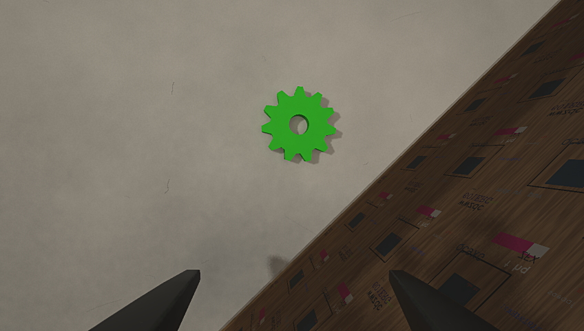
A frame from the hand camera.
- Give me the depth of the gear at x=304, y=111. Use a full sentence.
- The gear at x=304, y=111 appears at a camera distance of 19.3cm.
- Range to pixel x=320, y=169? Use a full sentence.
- Pixel x=320, y=169 lies at roughly 20.5cm from the camera.
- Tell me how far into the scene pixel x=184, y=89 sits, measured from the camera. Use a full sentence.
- Pixel x=184, y=89 appears at a camera distance of 19.7cm.
